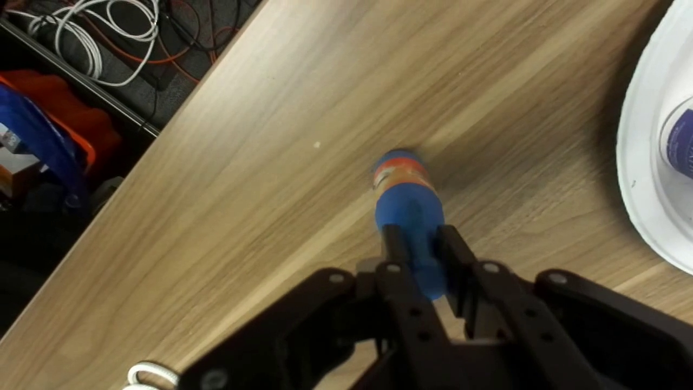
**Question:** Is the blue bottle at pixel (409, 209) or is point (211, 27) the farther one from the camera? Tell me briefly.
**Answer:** I think point (211, 27).

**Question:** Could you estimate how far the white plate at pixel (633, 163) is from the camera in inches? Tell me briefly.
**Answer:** Maybe 8.1 inches.

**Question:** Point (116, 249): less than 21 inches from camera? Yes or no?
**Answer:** yes

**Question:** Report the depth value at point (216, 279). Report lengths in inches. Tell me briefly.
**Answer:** Its depth is about 11.9 inches.

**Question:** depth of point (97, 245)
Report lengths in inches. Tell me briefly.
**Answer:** 11.9 inches or so.

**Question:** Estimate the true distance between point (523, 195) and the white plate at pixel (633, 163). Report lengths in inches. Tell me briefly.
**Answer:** Around 2.3 inches.

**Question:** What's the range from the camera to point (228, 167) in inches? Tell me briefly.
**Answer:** Looks like 10.2 inches.

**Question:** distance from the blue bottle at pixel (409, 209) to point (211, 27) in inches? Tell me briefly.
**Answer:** It's about 50.5 inches.

